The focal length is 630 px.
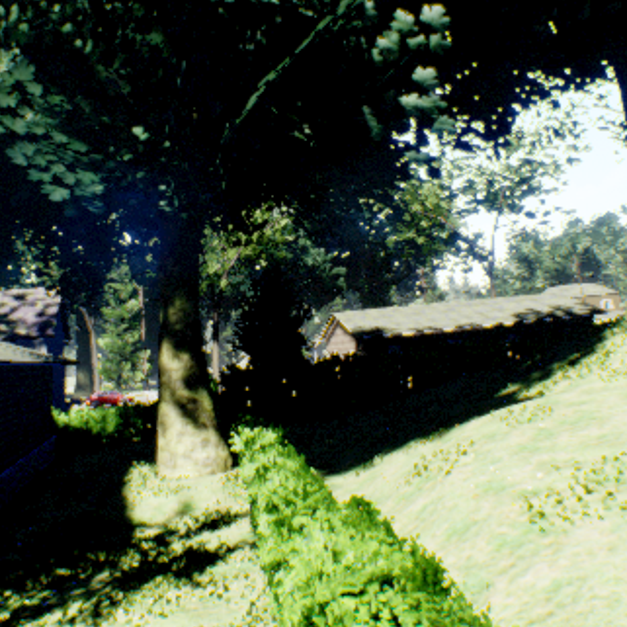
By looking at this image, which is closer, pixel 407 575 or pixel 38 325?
pixel 407 575

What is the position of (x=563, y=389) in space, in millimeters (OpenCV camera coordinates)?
(6817, 1904, 18586)

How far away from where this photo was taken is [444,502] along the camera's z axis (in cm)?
1235

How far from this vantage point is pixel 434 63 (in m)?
27.8

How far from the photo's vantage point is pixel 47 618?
1117 centimetres

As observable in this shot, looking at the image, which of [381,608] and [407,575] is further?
[407,575]

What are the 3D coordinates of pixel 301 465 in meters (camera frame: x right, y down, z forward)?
(-0.31, 2.86, 12.95)

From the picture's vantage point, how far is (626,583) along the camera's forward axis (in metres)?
8.41

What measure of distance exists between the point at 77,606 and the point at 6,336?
4107 centimetres

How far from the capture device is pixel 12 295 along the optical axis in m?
51.9

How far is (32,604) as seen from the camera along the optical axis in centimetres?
1188

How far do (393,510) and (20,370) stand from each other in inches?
638

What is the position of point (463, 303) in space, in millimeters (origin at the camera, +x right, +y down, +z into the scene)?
(12894, -1367, 56767)

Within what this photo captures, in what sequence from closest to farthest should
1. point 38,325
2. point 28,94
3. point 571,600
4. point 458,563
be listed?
point 571,600, point 458,563, point 28,94, point 38,325

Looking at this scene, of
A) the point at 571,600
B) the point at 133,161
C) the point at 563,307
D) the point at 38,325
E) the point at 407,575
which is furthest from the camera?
the point at 563,307

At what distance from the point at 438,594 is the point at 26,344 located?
158 feet

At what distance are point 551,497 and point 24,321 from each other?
46.8m

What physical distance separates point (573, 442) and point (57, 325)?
49130 mm

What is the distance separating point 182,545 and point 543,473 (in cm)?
786

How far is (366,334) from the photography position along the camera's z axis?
4866 cm

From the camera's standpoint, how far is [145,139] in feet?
46.1

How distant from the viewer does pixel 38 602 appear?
12.0 metres

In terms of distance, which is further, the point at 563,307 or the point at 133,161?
the point at 563,307
